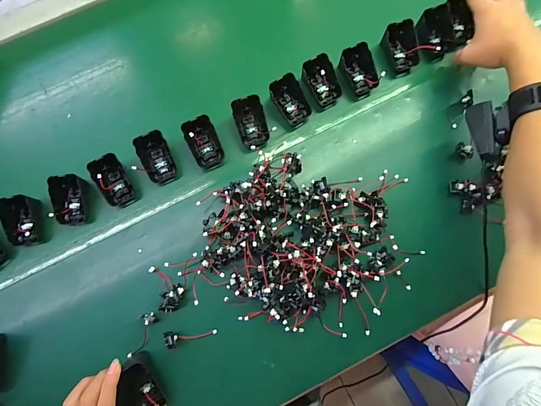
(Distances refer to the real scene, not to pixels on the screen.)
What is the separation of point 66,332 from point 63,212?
16.9cm

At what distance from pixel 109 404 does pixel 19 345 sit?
17.3 centimetres

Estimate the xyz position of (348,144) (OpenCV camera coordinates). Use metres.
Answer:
(0.115, -0.087, 0.473)

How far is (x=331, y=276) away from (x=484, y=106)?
0.284 metres

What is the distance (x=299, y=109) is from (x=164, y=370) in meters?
0.415

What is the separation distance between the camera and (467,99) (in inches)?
19.05

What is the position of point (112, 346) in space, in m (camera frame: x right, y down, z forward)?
(-0.217, 0.196, 0.411)

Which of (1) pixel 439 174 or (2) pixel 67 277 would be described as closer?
(2) pixel 67 277

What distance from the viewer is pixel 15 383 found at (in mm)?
394

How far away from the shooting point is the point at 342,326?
41.6 cm

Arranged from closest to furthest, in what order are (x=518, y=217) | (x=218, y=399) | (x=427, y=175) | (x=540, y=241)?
1. (x=540, y=241)
2. (x=518, y=217)
3. (x=218, y=399)
4. (x=427, y=175)

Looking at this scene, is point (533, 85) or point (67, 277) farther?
point (67, 277)

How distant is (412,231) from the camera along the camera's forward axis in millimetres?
452

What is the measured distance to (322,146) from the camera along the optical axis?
47.2 centimetres

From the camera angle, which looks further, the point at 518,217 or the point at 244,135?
the point at 244,135

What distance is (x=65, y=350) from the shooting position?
0.412 meters

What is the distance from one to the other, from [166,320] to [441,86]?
0.529 metres

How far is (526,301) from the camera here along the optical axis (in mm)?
270

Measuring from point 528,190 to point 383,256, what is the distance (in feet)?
0.545

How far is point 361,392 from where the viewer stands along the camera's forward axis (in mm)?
1095

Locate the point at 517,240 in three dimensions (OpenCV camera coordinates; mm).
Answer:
(233, 36, 313)

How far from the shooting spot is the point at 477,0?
439mm

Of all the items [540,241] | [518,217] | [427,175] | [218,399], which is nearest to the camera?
[540,241]
